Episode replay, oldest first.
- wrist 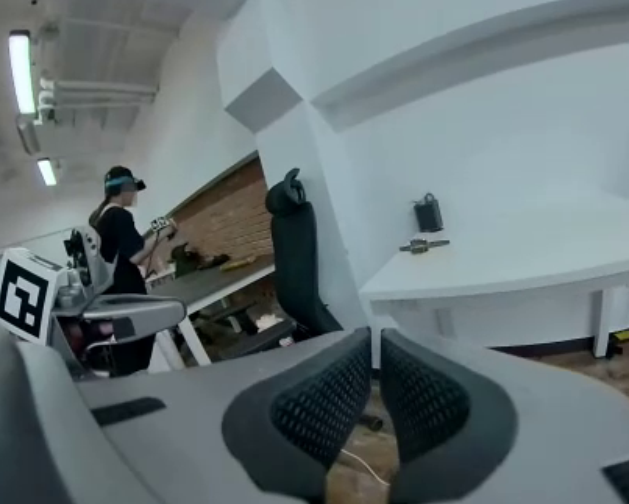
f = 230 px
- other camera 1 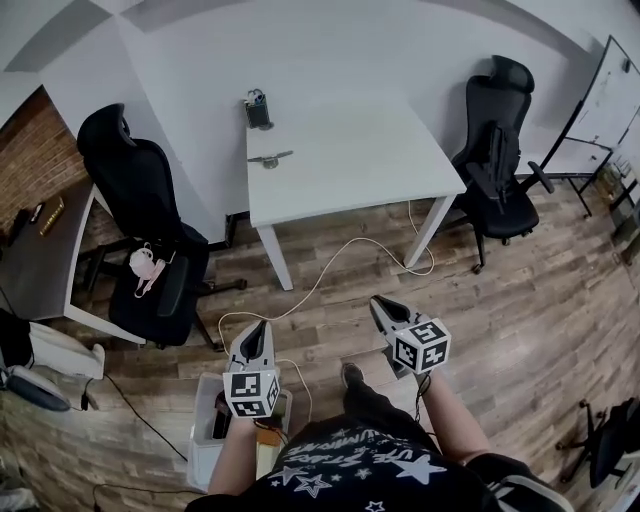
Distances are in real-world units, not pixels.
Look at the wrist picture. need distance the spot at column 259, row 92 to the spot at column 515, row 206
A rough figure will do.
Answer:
Estimated: 136 cm.
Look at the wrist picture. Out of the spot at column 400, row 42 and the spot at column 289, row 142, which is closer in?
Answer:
The spot at column 400, row 42 is nearer.
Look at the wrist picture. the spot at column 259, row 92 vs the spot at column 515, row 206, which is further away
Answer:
The farther one is the spot at column 259, row 92.
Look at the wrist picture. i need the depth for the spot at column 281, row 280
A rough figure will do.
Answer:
Its depth is about 133 cm.
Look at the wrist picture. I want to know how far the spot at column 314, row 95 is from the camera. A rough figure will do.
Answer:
104 cm.
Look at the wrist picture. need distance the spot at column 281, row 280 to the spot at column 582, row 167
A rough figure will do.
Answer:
I'd say 155 cm.
